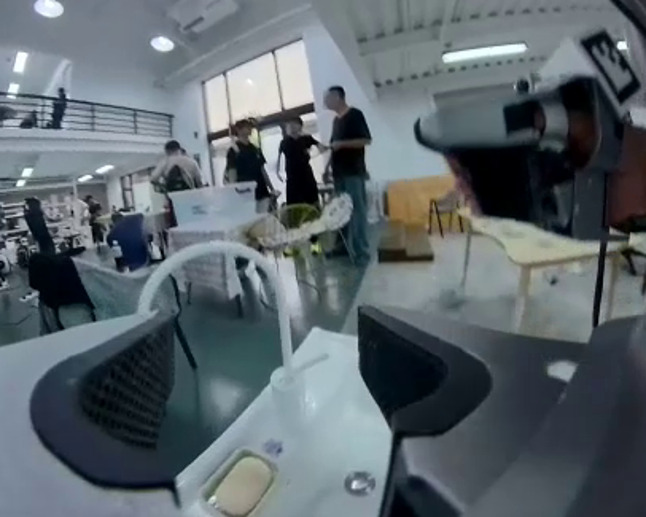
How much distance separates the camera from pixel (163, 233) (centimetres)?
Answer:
Approximately 253.1 cm
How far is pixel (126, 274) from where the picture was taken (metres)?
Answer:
Approximately 0.684 m
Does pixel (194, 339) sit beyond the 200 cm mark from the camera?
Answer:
No
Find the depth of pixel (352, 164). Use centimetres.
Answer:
Approximately 225.4 cm
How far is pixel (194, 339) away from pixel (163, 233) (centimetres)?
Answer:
Approximately 179.9 cm
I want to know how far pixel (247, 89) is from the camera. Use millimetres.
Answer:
Approximately 4765 mm
